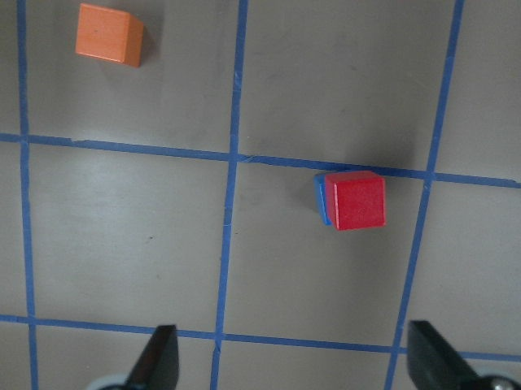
### Which way to the blue block @ <319, 179> from the tool tip, left or right?
(A) right (B) left
A

### Which way is the red block @ <355, 194> from the fingertips, left or right, and how far?
(A) left 3.0 in (B) right 3.0 in
B

### how far forward must the claw go to be level with the blue block @ <319, 179>
(A) 15.2 in (B) 10.8 in
B

### As seen by the hand camera, should the hand move up or down to line up on the red block @ <355, 194>?
(A) up (B) down
A

### how far ahead along the gripper direction is the red block @ <355, 194>
(A) 8.1 in (B) 2.3 in (C) 1.2 in (D) 4.3 in
A

